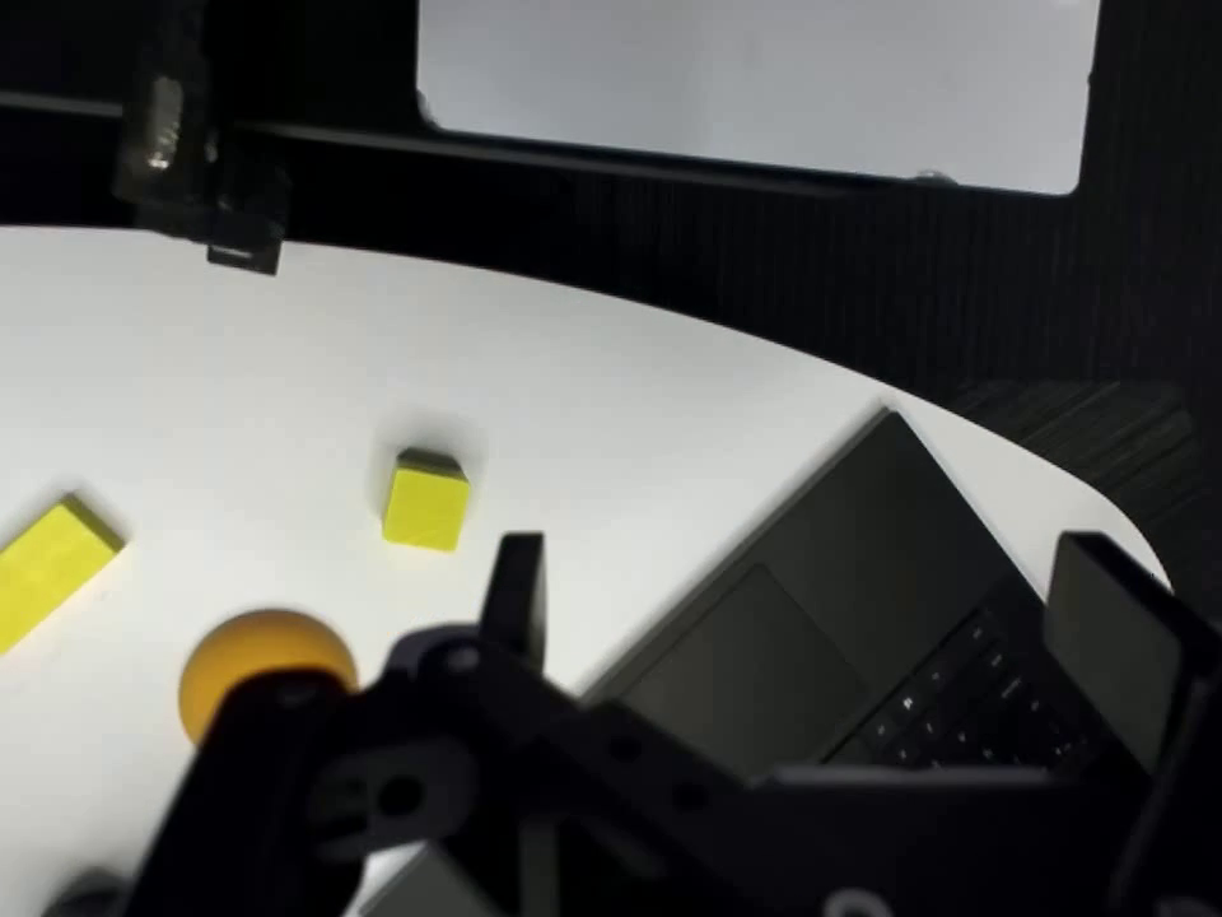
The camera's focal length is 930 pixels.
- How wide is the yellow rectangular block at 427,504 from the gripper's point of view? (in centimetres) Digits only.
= 3.1
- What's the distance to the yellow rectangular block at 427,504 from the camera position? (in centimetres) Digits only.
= 38.3
